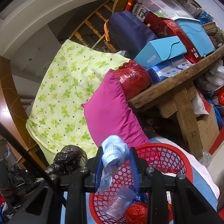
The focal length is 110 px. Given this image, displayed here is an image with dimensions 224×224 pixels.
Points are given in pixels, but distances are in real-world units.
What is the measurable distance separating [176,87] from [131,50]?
357 millimetres

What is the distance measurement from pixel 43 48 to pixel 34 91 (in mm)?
1718

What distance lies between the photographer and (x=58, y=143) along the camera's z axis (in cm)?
106.1

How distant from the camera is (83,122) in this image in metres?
1.12

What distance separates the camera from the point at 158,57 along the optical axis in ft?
1.27

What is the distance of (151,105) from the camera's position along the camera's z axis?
411 millimetres

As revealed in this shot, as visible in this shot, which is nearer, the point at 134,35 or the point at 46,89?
the point at 134,35

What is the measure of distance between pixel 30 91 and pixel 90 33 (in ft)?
10.37

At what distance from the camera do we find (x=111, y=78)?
0.33 m

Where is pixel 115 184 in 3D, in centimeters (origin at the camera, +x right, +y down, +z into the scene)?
(0.8, 21.6, 26.5)

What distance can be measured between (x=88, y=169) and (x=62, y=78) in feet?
4.26

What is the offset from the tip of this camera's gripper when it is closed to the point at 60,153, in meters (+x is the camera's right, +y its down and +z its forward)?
(-0.123, 0.045, 0.082)

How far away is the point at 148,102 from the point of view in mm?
373

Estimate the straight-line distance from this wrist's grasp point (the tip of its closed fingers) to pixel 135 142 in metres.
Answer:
0.24

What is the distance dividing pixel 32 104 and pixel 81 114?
150.70 inches

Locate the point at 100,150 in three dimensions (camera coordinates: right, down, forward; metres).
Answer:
(-0.013, 0.042, 0.109)

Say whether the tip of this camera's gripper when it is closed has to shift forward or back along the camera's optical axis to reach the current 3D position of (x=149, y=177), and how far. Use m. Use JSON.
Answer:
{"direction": "back", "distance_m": 0.061}

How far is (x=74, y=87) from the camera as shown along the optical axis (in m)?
1.14

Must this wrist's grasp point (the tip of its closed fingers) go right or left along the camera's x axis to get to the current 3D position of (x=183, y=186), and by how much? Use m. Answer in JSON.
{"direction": "right", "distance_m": 0.045}

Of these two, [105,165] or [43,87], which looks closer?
[105,165]

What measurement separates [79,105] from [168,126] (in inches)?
36.15

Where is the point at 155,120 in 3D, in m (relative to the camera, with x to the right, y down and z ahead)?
(0.429, 0.077, 0.975)

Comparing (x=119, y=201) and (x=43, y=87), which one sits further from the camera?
(x=43, y=87)

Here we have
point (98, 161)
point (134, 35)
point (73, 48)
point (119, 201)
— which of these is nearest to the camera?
point (98, 161)

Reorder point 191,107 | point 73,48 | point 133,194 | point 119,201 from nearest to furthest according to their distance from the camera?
1. point 119,201
2. point 133,194
3. point 191,107
4. point 73,48

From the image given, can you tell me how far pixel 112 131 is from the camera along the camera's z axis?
0.37m

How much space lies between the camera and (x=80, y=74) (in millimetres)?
844
